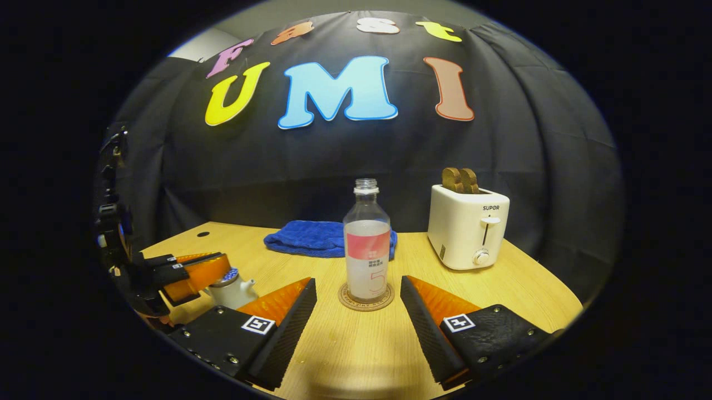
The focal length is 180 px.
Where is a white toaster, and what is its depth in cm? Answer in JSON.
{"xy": [468, 215], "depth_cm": 24.2}
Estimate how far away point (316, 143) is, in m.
0.455
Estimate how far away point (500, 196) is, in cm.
23.2
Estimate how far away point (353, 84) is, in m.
0.406
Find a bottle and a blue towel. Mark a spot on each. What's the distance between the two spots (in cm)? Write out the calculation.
Bottle: at (367, 221), depth ≈ 18.7 cm
Blue towel: at (310, 238), depth ≈ 39.8 cm
Offset across the image ≈ 13.9 cm
Depth offset = 39.8 − 18.7 = 21.1 cm
Straight-line distance = √(offset across the image² + depth offset²) = √(13.9² + 21.1²) = 25.3 cm
